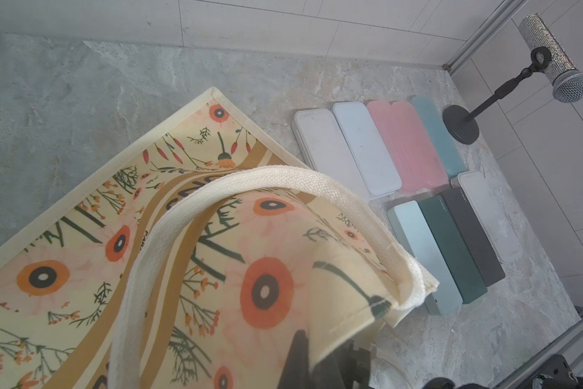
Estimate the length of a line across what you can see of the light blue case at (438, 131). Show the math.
Real size: about 21.9 cm
Edge pixels: (420, 96), (459, 173)
Size in pixels = sqrt((459 - 420)^2 + (173 - 96)^2) = 86 px
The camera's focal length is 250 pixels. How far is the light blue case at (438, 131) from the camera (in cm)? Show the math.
Distance = focal length * real size / size in pixels = 250 * 21.9 / 86 = 63.7 cm
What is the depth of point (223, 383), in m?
0.115
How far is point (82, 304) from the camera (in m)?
0.269
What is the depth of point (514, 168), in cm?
72.5
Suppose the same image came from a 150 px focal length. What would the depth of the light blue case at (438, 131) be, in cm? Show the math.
Distance = focal length * real size / size in pixels = 150 * 21.9 / 86 = 38.2 cm
